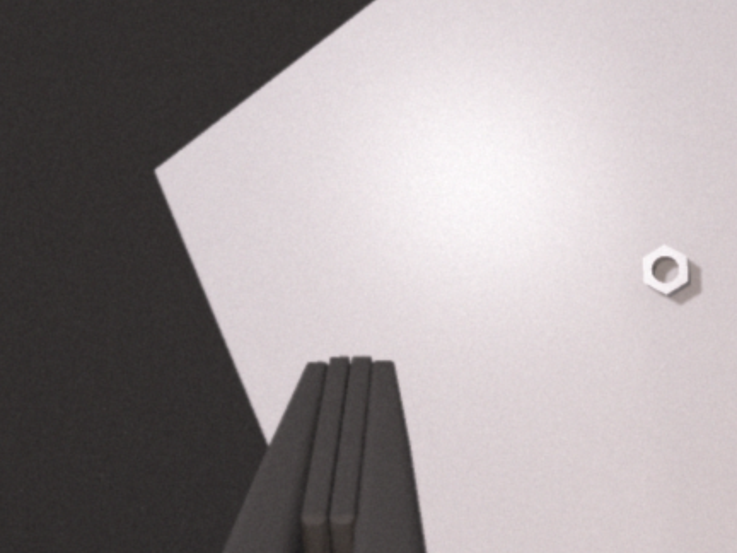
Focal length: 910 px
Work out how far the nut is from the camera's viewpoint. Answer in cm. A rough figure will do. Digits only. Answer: 41
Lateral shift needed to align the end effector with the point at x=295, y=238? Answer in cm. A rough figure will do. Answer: 7 left
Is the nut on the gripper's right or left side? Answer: right
